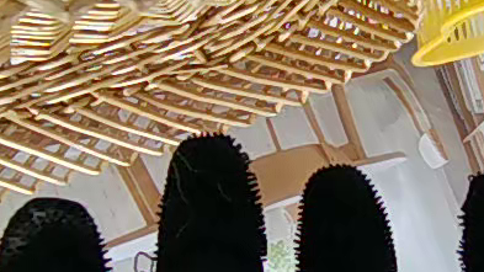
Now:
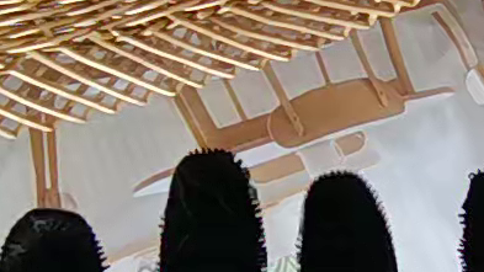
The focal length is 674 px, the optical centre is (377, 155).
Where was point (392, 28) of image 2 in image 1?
[344, 95]
